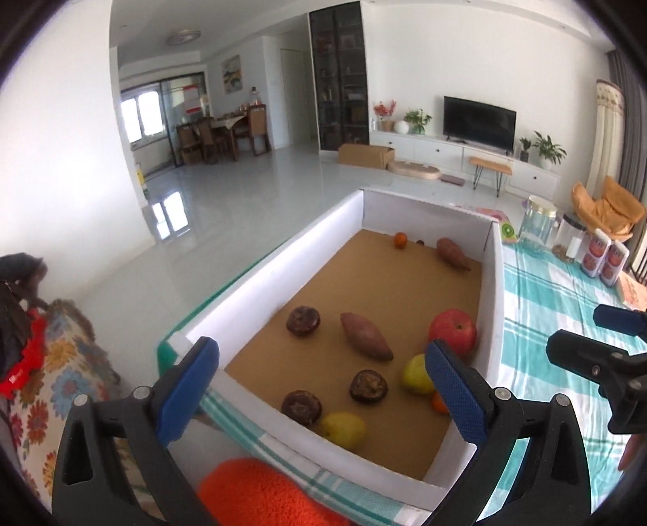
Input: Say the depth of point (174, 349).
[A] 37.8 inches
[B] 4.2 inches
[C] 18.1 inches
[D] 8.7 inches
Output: [D]
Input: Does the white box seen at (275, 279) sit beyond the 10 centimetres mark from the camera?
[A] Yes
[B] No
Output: [A]
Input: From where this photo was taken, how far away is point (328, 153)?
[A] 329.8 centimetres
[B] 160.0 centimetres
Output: [A]
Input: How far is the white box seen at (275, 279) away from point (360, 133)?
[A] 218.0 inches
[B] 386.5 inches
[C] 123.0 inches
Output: [C]
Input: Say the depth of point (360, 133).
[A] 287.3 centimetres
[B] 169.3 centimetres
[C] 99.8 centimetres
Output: [A]
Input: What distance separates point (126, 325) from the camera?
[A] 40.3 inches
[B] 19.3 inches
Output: [A]
